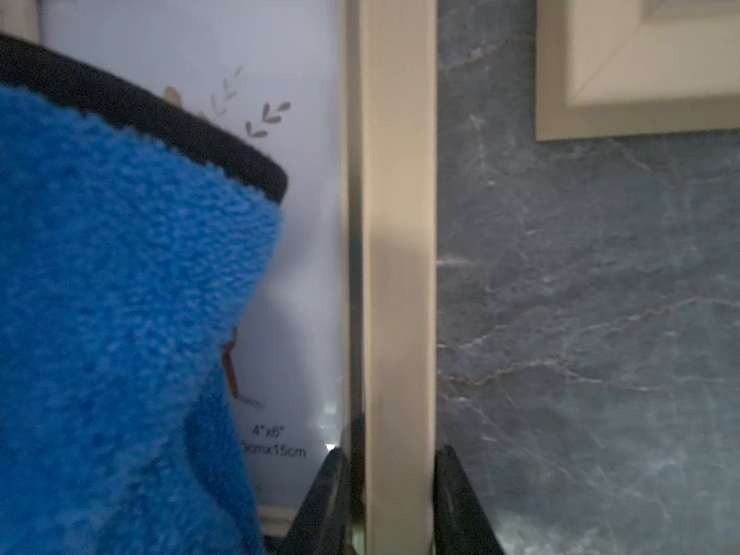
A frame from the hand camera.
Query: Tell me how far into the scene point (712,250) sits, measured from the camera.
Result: 3.3 inches
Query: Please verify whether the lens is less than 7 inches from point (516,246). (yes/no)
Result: yes
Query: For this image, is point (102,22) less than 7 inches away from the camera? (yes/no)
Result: yes
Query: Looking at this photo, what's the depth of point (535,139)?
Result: 3.6 inches
